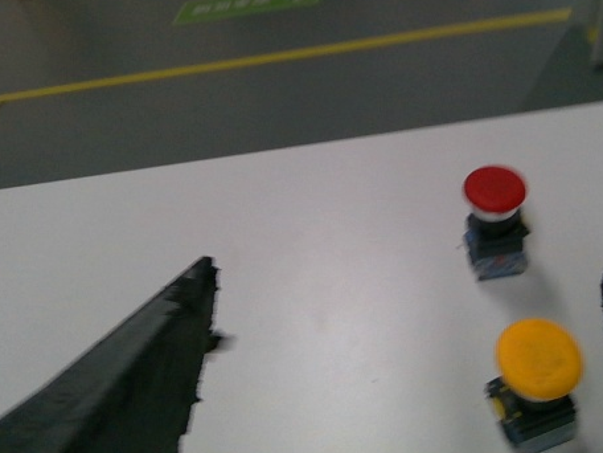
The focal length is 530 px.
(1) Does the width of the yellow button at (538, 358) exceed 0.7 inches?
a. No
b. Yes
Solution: b
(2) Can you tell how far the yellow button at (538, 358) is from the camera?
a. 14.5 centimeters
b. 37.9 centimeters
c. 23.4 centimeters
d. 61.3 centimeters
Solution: c
